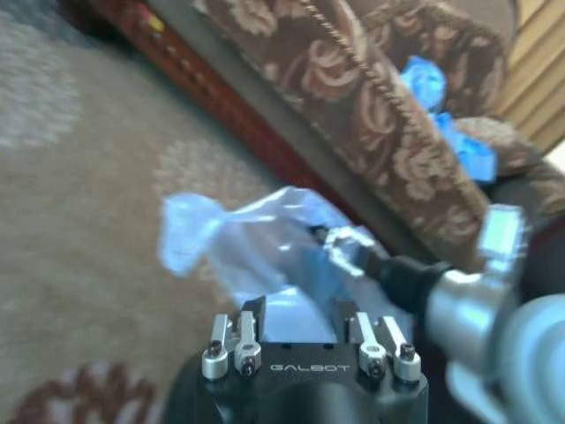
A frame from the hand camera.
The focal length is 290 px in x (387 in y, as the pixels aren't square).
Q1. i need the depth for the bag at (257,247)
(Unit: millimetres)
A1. 347

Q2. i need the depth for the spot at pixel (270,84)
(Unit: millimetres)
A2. 789

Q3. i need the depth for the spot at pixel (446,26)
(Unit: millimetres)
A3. 1322

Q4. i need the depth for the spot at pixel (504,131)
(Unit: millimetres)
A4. 1245

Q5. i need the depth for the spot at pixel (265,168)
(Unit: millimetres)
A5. 1040

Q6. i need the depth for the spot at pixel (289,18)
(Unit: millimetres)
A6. 653

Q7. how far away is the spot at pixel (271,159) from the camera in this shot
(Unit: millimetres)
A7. 885

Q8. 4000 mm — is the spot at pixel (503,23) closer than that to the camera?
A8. Yes.

